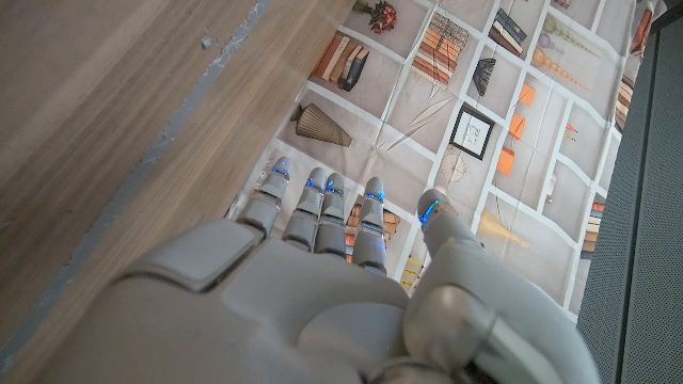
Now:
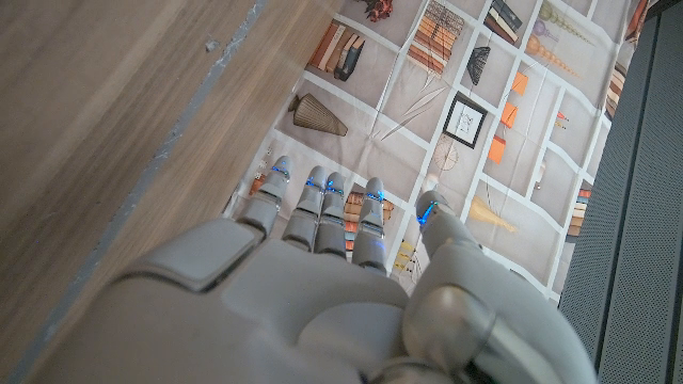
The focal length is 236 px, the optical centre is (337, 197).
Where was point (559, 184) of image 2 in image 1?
[571, 197]
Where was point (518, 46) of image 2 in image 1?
[523, 58]
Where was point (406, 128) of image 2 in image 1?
[411, 139]
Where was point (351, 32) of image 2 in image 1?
[355, 43]
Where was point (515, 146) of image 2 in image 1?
[525, 158]
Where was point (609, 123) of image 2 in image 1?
[620, 135]
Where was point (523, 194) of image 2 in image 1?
[534, 208]
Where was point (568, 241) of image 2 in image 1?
[583, 257]
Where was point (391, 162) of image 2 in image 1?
[396, 173]
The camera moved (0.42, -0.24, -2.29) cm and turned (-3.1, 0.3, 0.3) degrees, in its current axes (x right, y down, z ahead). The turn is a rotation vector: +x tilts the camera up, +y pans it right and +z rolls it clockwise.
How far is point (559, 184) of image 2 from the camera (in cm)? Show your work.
Match in image 1: (571, 197)
Lens distortion: small
Without the rotation = (571, 197) rotated by (3.1, -0.3, -0.3) degrees = (569, 183)
Disparity in x = 569 - 559 = 10 px
Pixels from centre = 569 - 337 = 232 px
Depth = (focal length * move right - pixels from centre * move ahead) / disparity = (236 * 0.42 - 232 * (-2.29)) / 10 = (99.12 - (-531.28)) / 10 = 630.4 / 10 = 63.0 cm
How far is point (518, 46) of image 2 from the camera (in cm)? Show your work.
Match in image 1: (523, 58)
Lens distortion: small, but non-square pixels can throw off triangulation
Estimated depth: about 63.7 cm
